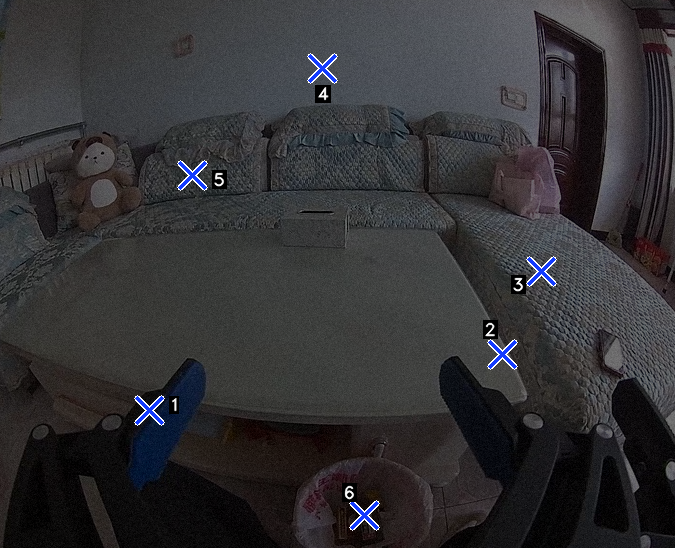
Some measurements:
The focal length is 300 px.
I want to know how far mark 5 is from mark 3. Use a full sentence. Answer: Measured in 3D, the distance from mark 5 to mark 3 is 189.4 cm.
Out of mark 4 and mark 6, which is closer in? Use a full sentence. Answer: Measured from the camera, the closer of mark 4 and mark 6 is mark 6.
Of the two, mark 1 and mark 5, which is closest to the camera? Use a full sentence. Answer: In the comparison between mark 1 and mark 5, the closer to the camera is mark 1.
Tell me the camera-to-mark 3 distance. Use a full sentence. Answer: The z-distance from the camera to mark 3 is 81.9 cm.
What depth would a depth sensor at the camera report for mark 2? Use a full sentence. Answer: Mark 2 is at a depth of 46.1 cm.
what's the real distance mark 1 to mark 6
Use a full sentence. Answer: A string stretched from mark 1 to mark 6 would measure 65.5 cm.
